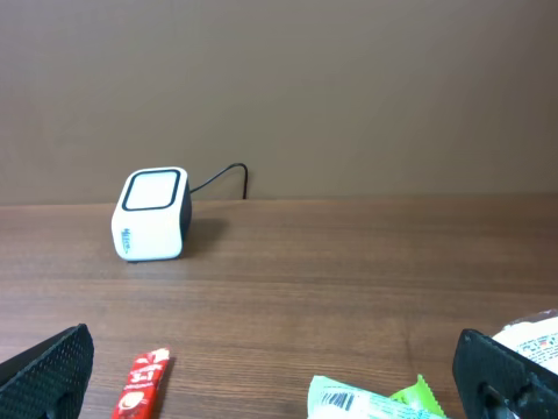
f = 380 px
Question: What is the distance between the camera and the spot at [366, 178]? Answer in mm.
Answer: The spot at [366, 178] sits about 612mm away.

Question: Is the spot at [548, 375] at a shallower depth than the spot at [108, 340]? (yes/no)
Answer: Yes.

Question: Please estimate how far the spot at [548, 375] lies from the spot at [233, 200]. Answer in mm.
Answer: Close to 595mm.

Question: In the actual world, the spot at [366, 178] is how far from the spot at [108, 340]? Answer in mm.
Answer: That's roughly 433mm.

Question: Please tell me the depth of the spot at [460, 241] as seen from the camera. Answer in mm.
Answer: 482mm from the camera.

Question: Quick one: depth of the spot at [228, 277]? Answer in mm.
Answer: It's 446mm away.

